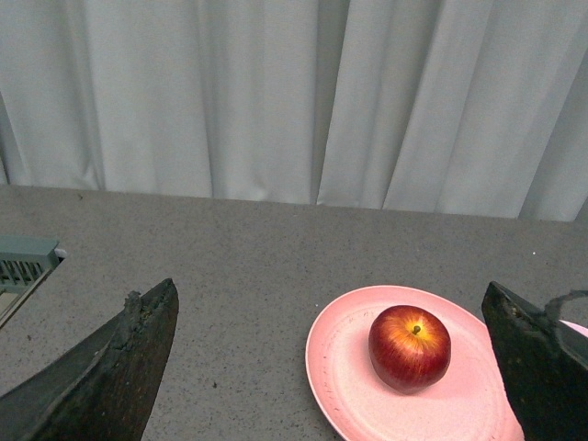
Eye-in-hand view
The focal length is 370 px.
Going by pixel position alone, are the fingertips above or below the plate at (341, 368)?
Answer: above
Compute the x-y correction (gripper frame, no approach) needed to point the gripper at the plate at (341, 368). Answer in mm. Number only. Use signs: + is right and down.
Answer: (42, 263)
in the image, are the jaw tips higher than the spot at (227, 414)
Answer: yes
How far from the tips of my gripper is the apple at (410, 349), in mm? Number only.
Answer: 277
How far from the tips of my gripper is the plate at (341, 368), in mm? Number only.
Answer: 324
